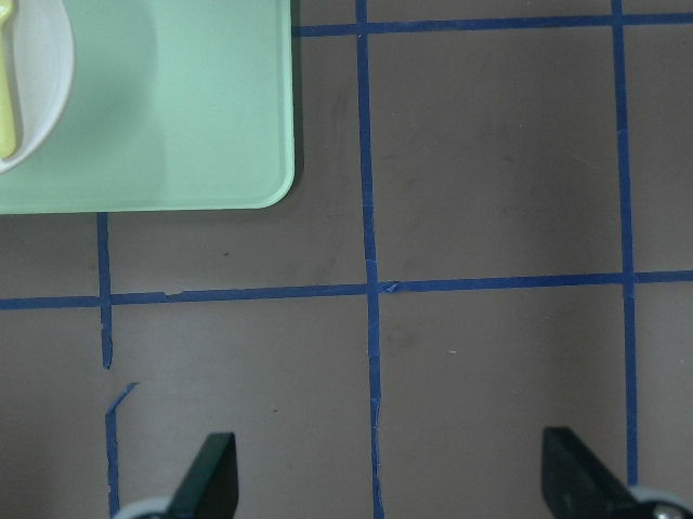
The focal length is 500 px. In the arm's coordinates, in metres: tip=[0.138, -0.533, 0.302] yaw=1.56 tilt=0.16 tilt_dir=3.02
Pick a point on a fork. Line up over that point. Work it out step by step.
Fork: pixel (8, 134)
Spot straight below the gripper: (359, 339)
Error right in the image ≈ -0.273 m
Error up in the image ≈ 0.174 m
Image right, in the arm's axes = (cos(yaw), sin(yaw)) = (cos(1.56), sin(1.56)) = (0.011, 1.000)
Image up, in the arm's axes = (-sin(yaw), cos(yaw)) = (-1.000, 0.011)
Move = error right × image right + error up × image up = -0.273 × (0.011, 1.000) + 0.174 × (-1.000, 0.011) = (-0.177, -0.271) m
Target = tip + move = (0.138, -0.533) + (-0.177, -0.271) = (-0.039, -0.804) m
Distance to move = √((-0.177)² + (-0.271)²) = 0.324 m
Lined up before the move (within 0.02 m)? 0.324 ≥ 0.02, so no
